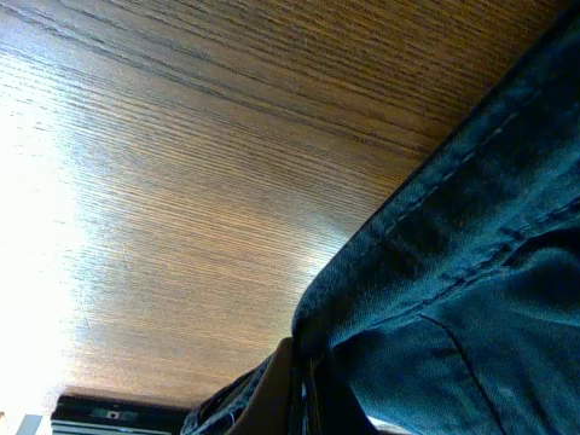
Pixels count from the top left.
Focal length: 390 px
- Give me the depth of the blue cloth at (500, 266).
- Roughly 7.5 inches.
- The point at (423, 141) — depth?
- Roughly 6.4 inches.
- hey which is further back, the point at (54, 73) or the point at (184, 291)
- The point at (184, 291).
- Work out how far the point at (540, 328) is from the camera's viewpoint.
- Roughly 8.0 inches.
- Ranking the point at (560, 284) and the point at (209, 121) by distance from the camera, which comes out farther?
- The point at (560, 284).
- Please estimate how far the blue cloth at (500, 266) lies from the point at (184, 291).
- Roughly 7.0 inches.
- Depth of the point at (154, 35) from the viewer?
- Roughly 5.3 inches.
